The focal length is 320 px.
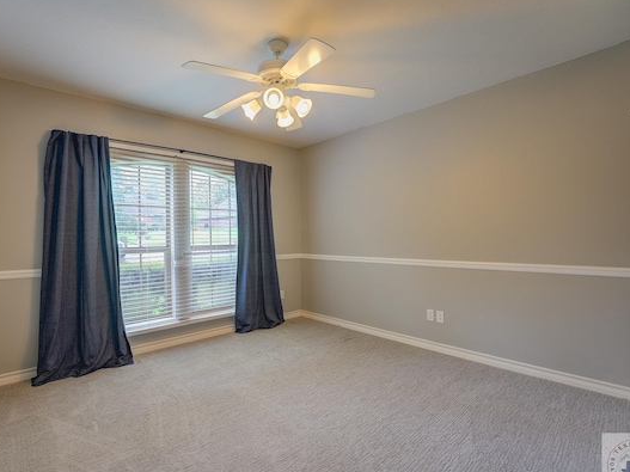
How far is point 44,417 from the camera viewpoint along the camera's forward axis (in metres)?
1.93

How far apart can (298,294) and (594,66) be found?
147 inches

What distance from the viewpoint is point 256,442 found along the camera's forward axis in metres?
1.77

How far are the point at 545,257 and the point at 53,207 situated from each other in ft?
13.3

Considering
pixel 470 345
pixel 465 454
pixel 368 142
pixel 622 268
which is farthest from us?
pixel 368 142

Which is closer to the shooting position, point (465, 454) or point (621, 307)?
point (465, 454)

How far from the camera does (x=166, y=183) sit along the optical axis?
10.9 feet

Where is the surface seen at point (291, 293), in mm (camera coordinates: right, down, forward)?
(-362, 818, 4559)

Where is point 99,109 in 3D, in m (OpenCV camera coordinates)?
(-2.04, -1.19, 2.88)

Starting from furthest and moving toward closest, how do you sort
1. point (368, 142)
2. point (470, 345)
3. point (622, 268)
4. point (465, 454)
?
point (368, 142), point (470, 345), point (622, 268), point (465, 454)

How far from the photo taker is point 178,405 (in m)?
2.15

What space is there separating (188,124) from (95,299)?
2.05m

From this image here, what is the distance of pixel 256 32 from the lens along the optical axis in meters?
2.04

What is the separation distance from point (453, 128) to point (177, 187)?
2860mm

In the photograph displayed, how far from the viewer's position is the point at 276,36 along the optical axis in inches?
82.1

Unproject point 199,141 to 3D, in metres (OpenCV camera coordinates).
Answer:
(-1.34, -1.08, 3.59)

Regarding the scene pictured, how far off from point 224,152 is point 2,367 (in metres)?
2.88

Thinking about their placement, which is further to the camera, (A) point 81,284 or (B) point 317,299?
(B) point 317,299

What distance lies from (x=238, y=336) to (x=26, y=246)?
7.23 ft

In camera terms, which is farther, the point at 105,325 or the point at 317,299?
the point at 317,299

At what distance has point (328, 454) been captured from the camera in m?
1.71

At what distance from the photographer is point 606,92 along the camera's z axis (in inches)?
97.4

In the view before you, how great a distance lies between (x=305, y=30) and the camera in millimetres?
2042
